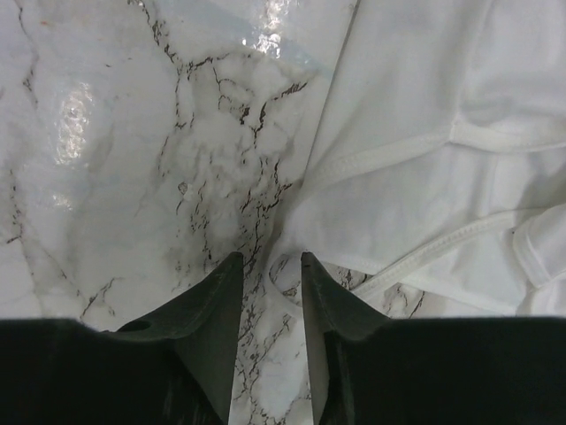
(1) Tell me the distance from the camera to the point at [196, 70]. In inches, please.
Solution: Approximately 4.8 inches.
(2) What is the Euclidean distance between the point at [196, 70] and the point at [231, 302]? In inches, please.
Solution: It's about 3.2 inches.
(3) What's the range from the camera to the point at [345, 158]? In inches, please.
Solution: Roughly 5.7 inches from the viewpoint.
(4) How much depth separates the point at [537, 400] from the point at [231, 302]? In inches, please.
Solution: 3.2 inches more distance.
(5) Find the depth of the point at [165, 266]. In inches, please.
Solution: 5.9 inches or so.
